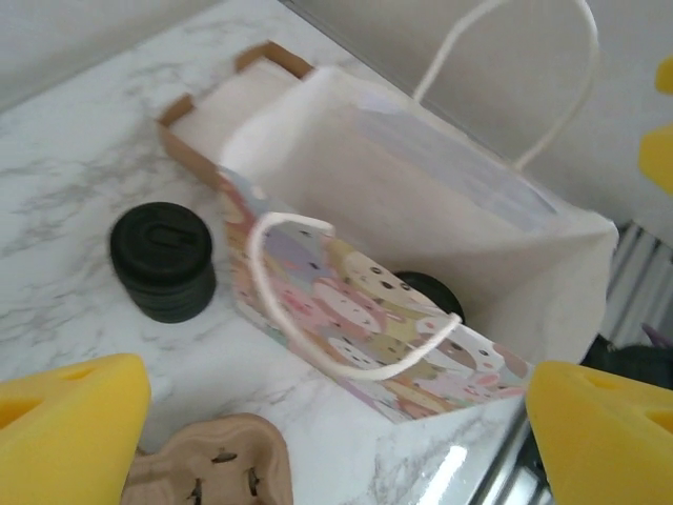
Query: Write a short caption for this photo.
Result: A gripper reaches toward an open gift bag and a black container on a marbled counter.
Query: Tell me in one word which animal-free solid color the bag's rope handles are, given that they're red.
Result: White
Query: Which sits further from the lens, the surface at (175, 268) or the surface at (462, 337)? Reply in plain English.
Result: The surface at (175, 268) is deeper.
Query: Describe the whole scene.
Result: An open bag with a cartoon animal print and rope handles lies on a marble-patterned surface, with a dark round object inside it. A black lidded container stands to its left, with a molded brown carrier below and a shallow cardboard box behind. Yellow gripper parts show at the edges of the view.
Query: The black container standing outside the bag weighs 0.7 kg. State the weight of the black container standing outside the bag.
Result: The black container outside the bag weighs 0.7 kg.
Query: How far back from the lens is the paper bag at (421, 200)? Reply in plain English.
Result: Looks like 32.4 centimeters.
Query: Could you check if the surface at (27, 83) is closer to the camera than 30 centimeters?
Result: No
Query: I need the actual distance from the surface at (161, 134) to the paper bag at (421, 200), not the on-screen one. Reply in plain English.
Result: I'd say 33.7 centimeters.
